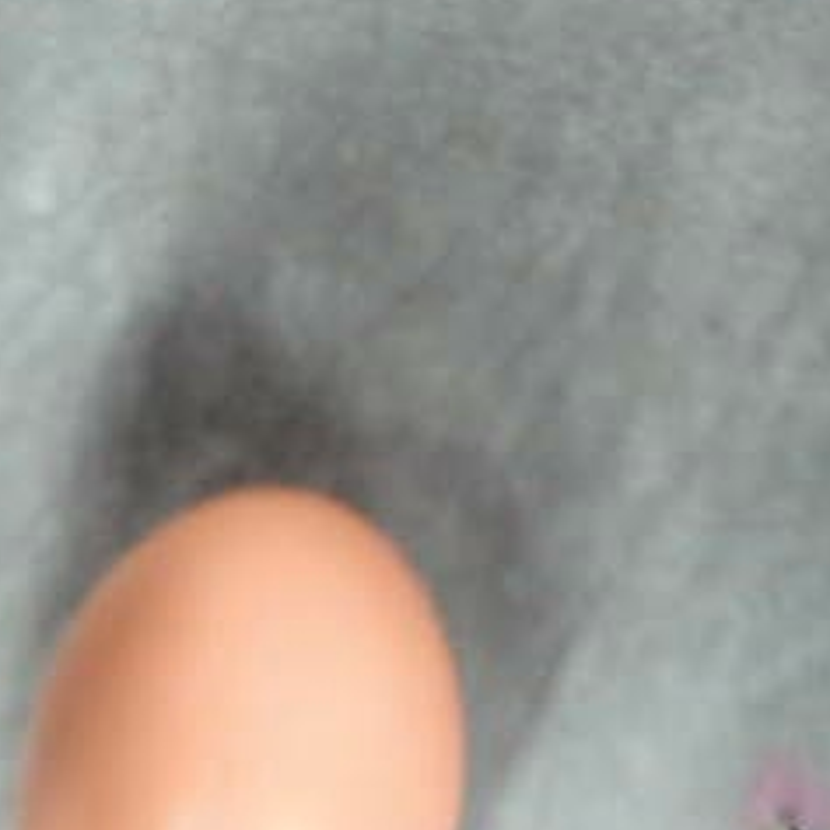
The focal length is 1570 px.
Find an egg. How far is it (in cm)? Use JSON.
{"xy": [246, 789], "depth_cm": 14.5}
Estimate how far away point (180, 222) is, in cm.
17.8
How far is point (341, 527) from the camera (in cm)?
15.4
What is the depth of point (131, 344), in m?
0.179
